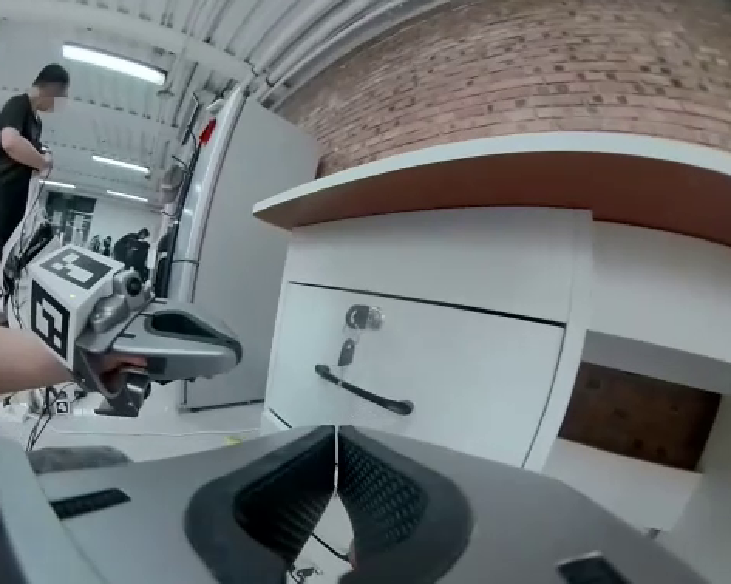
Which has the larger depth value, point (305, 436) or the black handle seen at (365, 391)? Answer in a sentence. The black handle seen at (365, 391) is farther.
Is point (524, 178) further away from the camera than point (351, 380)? No.
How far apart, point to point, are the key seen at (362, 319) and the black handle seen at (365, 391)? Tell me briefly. roughly 6.6 centimetres
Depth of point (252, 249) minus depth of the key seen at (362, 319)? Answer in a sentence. It's 81.3 centimetres farther away.
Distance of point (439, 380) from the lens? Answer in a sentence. It's about 17.1 centimetres away.
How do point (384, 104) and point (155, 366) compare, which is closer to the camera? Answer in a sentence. Point (155, 366) is nearer the lens.
